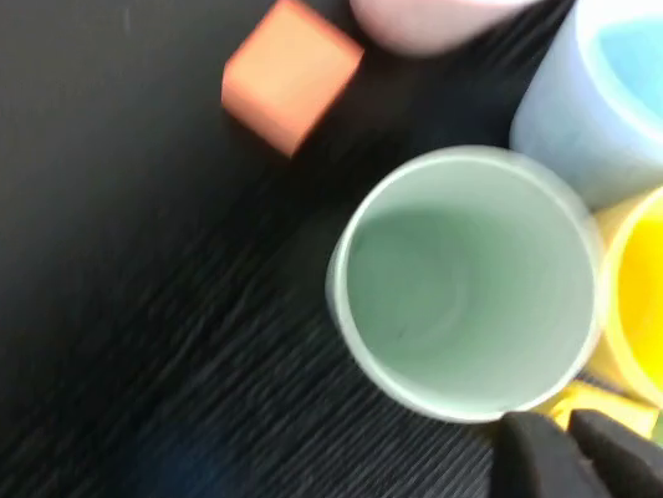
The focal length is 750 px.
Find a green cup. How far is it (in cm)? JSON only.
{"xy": [462, 280], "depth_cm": 30.7}
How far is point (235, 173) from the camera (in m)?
0.312
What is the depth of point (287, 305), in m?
0.309
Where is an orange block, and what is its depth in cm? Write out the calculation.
Location: (294, 65)
Endpoints: (245, 41), (329, 105)
Span in pixels = sqrt((329 - 245)^2 + (105 - 41)^2) = 106 px
Real span: about 3.8 cm
Depth = focal length * real span / span in pixels = 750 * 3.8 / 106 = 26.9 cm
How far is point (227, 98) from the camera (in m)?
0.297
